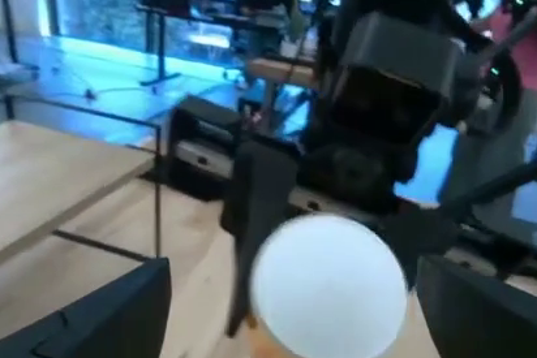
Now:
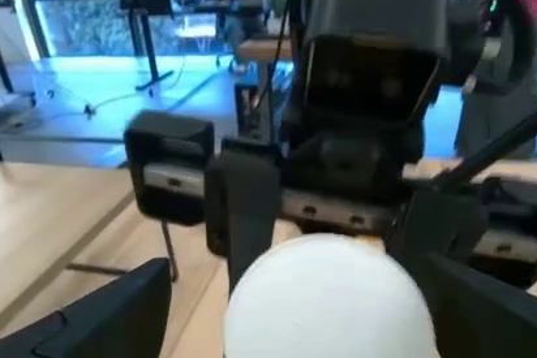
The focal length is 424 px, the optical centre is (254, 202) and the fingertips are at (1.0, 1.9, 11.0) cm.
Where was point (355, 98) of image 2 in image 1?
[368, 119]
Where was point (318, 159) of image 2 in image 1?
[331, 164]
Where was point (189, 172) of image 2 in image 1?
[217, 155]
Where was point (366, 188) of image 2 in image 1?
[364, 195]
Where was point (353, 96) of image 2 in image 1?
[367, 118]
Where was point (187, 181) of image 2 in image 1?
[213, 162]
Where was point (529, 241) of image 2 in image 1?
[486, 263]
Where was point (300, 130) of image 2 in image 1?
[317, 138]
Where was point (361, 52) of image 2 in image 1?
[383, 83]
